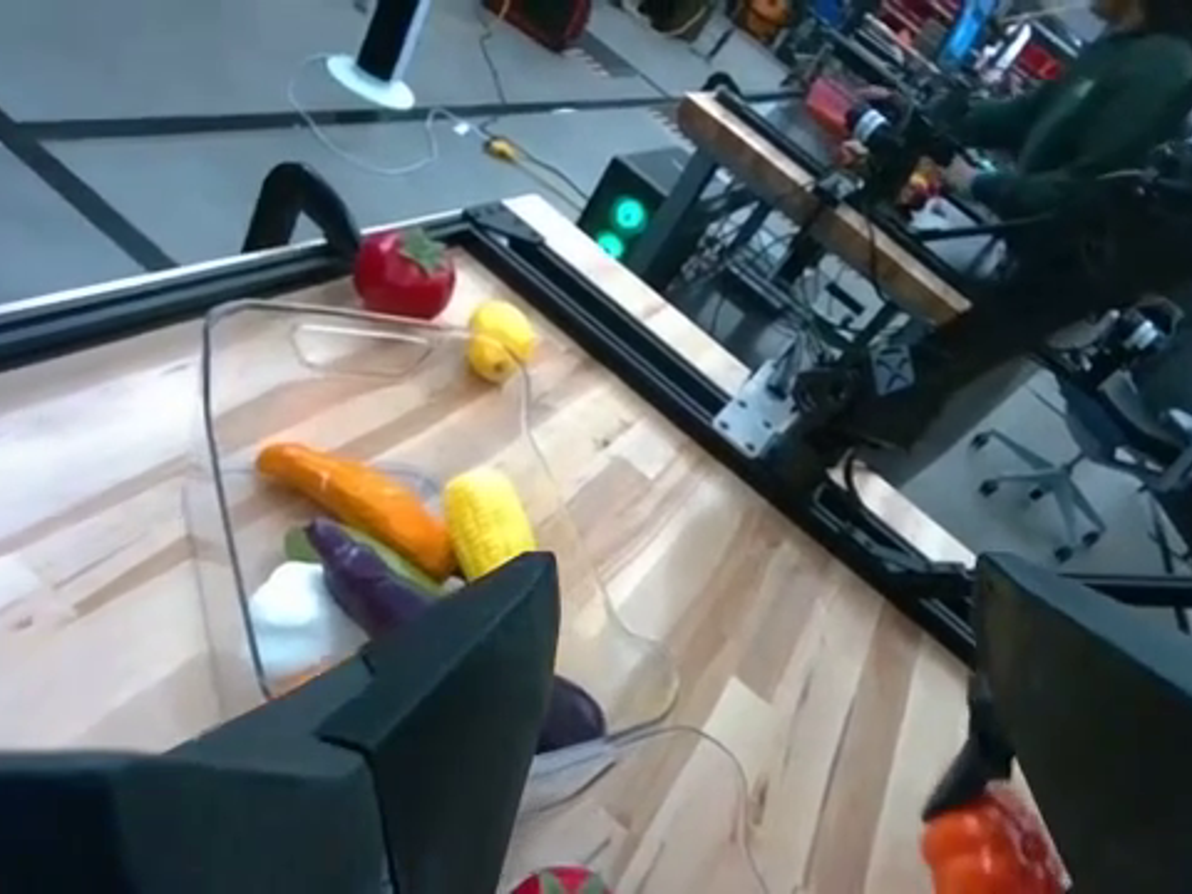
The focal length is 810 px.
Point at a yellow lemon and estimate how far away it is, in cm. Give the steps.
Position in the image: (502, 346)
Endpoints: (501, 301), (501, 381)
Span in the image = 381 - 301 = 80 px
True span ≈ 6.1 cm
Depth = focal length · true span / span in the image = 810 · 6.1 / 80 = 61.8 cm
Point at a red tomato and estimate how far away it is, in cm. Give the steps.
Position in the image: (403, 276)
Endpoints: (353, 274), (453, 274)
Span in the image = 453 - 353 = 100 px
True span ≈ 6.8 cm
Depth = focal length · true span / span in the image = 810 · 6.8 / 100 = 55.1 cm
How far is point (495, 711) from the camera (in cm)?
8.1
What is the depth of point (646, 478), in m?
0.64
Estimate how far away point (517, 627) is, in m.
0.09
